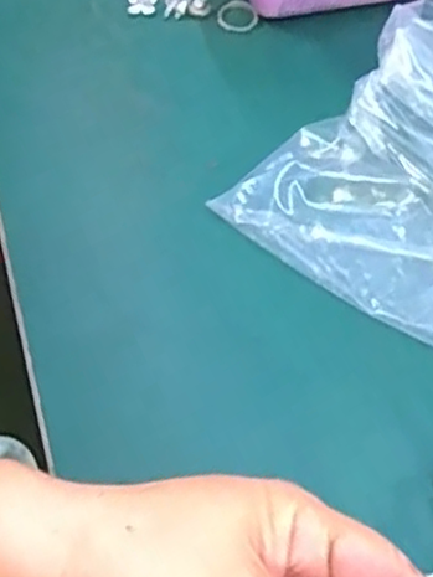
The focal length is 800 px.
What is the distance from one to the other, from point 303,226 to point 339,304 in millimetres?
45

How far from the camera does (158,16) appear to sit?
46.3cm

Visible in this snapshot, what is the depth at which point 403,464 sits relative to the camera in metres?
0.339

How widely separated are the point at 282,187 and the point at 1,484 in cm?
20.3

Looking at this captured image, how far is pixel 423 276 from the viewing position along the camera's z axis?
0.381 m

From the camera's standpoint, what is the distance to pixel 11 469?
259 mm

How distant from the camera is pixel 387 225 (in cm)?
39.2

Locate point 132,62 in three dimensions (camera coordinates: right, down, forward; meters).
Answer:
(-0.049, -0.130, 0.446)

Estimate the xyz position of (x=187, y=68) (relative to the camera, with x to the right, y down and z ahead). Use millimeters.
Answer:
(-16, -127, 447)

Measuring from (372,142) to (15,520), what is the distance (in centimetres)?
24.8

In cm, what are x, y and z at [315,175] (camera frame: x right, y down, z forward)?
(5.0, -5.7, 39.1)

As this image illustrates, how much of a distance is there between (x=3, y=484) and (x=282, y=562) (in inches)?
3.39

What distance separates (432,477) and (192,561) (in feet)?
0.479

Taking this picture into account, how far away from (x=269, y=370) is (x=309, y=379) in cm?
1.8

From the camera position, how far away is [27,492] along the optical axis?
0.249 m

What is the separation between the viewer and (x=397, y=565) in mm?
241

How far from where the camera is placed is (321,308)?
37.4 cm

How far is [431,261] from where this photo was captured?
0.387m
